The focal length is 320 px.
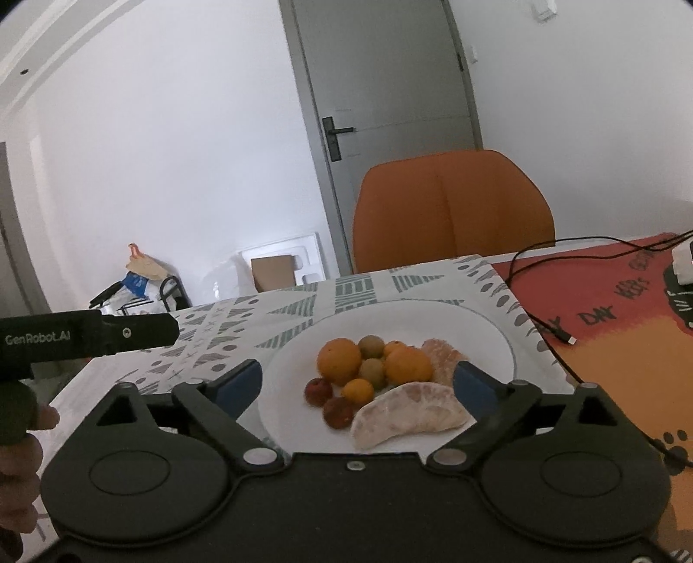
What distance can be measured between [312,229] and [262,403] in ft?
5.025

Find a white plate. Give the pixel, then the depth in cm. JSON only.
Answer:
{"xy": [485, 338], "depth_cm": 25.5}

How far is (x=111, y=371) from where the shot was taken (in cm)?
38.5

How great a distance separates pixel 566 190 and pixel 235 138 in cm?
155.2

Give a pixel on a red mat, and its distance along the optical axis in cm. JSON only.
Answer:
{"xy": [615, 303], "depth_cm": 29.8}

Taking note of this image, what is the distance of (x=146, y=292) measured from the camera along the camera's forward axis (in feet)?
5.208

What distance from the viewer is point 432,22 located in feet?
4.060

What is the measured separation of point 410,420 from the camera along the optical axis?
21.4 centimetres

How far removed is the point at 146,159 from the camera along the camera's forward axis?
1528mm

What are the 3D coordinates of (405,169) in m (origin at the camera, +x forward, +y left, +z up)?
(0.729, -0.117, 0.277)

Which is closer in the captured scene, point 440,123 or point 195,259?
point 440,123

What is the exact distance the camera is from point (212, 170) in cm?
157.5

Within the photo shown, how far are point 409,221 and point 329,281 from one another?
0.288 meters

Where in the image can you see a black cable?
(555, 325)

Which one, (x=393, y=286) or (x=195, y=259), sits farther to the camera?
(x=195, y=259)

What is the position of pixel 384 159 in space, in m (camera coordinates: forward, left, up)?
(1.550, -0.143, 0.643)

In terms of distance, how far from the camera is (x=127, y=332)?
140mm

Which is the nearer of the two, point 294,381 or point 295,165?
point 294,381

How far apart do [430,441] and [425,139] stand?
1588 millimetres

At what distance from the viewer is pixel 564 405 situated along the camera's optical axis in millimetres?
70

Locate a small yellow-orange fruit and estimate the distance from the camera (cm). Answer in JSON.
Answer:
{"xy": [357, 389], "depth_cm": 24.8}
